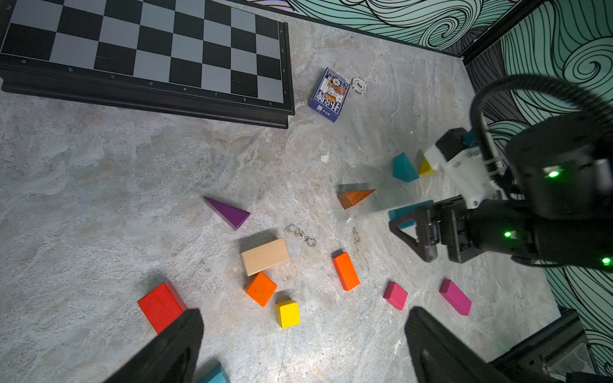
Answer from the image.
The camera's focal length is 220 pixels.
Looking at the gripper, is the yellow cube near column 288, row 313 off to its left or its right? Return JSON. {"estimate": "left"}
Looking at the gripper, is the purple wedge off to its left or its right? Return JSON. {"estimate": "left"}
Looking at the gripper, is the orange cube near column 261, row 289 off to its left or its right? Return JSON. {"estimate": "left"}
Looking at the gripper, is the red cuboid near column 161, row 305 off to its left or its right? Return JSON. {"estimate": "left"}
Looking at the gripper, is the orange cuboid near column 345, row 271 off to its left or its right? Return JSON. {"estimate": "right"}
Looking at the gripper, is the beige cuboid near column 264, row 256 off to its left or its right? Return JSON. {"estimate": "left"}
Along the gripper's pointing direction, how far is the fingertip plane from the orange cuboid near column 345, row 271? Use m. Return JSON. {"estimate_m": 0.185}
